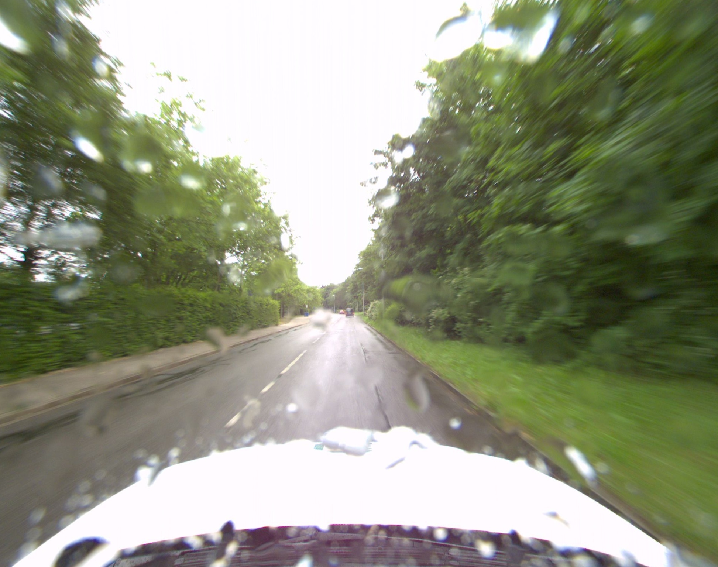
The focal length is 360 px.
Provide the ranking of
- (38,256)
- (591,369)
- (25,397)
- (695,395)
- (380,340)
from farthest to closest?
(380,340) > (38,256) > (25,397) > (591,369) > (695,395)

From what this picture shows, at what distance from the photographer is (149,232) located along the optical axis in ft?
41.9

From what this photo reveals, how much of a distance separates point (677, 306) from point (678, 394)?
157cm

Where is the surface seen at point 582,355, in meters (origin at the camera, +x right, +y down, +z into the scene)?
(3.71, 1.21, 6.18)

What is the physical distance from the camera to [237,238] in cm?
2213

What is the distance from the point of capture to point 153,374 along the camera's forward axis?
8.82 m

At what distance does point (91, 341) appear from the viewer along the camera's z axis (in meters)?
9.70

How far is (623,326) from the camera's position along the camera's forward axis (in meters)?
5.63

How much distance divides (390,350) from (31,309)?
10233mm

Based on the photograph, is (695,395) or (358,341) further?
(358,341)

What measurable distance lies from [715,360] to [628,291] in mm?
1525

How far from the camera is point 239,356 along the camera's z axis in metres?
11.9

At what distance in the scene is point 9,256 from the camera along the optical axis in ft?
42.0

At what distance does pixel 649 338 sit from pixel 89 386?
1002 cm

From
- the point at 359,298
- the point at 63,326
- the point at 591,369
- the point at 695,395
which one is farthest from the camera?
the point at 359,298

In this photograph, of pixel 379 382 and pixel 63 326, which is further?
pixel 63 326

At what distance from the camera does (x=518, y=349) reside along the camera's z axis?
7905mm

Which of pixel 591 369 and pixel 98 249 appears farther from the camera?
pixel 98 249

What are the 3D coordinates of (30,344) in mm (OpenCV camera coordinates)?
(-7573, 1386, 7694)

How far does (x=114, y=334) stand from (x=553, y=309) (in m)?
11.9

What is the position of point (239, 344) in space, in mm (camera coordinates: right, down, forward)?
(-5591, 2825, 16169)

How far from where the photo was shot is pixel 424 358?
9.40m

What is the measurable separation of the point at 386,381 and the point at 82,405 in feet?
18.5
